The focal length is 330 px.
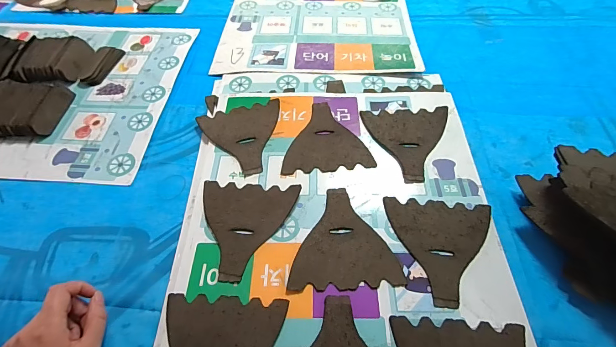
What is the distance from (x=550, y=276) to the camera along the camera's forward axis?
15.01 inches

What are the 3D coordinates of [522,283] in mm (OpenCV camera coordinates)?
(245, 126, 376)

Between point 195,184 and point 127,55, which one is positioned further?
point 127,55

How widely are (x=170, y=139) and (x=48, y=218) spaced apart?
190mm

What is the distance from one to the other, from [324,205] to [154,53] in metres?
0.461

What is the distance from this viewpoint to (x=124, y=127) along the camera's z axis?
525mm

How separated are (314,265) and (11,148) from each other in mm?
497

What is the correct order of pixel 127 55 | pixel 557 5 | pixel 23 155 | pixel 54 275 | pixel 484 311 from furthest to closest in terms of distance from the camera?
1. pixel 557 5
2. pixel 127 55
3. pixel 23 155
4. pixel 54 275
5. pixel 484 311

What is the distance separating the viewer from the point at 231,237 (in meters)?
0.408

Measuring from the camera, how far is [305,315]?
0.356m

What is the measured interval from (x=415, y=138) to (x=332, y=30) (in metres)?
0.312

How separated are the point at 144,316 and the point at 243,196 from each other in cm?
17.8

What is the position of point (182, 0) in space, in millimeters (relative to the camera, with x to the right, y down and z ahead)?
(-285, -393, 748)

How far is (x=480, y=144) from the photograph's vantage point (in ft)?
1.611

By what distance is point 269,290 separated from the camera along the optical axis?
37.2cm

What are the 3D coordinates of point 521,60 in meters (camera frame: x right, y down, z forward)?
(0.385, -0.203, 0.595)

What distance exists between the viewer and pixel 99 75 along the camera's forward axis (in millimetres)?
597

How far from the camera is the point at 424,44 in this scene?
2.056 feet

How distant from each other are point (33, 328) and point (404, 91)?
21.93 inches

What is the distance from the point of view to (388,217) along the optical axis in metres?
0.421

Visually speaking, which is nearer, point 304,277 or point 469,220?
point 304,277

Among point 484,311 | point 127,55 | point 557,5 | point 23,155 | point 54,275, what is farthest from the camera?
point 557,5

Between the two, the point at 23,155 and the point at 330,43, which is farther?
the point at 330,43
